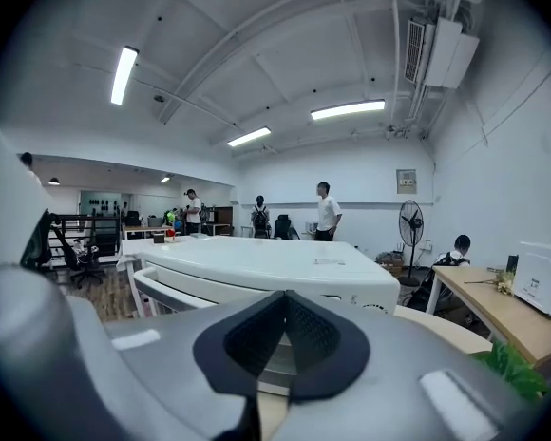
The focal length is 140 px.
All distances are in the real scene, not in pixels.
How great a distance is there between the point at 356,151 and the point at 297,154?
166.0cm

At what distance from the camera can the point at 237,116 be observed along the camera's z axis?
3.014 m

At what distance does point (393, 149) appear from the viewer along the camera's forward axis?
2.559 meters

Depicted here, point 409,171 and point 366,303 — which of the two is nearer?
point 366,303

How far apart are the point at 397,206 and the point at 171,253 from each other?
12.911 feet

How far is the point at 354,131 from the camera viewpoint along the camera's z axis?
110.86 inches

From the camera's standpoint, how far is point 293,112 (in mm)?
2776

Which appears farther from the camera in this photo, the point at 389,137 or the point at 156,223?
the point at 156,223

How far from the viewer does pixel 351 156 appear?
3164mm

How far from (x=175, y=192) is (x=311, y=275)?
28.832ft

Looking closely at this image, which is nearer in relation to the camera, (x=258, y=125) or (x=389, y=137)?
(x=389, y=137)

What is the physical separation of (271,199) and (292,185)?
33.36 inches

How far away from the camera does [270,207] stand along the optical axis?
4.719 metres

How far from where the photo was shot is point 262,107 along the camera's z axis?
2701mm

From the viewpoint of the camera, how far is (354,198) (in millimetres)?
3227

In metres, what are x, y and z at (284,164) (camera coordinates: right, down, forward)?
(0.268, -1.718, 4.227)

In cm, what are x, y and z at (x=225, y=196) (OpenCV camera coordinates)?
(-200.8, -96.9, 556.2)

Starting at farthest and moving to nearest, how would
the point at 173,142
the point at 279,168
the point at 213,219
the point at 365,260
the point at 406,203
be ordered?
the point at 213,219 > the point at 279,168 > the point at 173,142 > the point at 406,203 > the point at 365,260

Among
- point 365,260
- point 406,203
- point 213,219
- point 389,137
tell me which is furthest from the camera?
point 213,219

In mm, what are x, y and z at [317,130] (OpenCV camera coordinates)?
(1088, -2367, 3285)

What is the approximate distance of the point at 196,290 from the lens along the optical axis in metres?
0.186

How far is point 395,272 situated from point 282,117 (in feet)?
14.277

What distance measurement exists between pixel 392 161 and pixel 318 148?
6.394 feet
